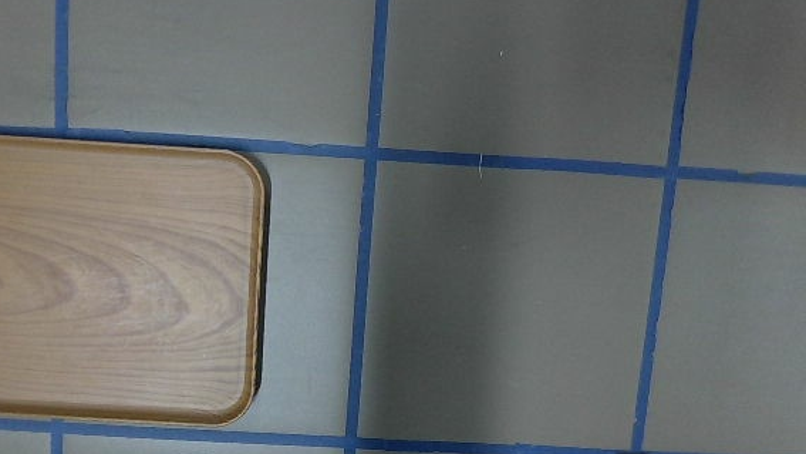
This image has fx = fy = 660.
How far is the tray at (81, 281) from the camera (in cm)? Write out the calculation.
True size ≈ 22.1 cm
Edges: (68, 416), (83, 143)
Size in pixels = √((83 - 68)² + (416 - 143)²) = 273 px
Distance = focal length · true size / size in pixels = 660 · 22.1 / 273 = 53.4 cm
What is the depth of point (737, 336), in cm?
54.5
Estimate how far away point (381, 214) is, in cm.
52.5
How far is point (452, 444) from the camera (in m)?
0.550
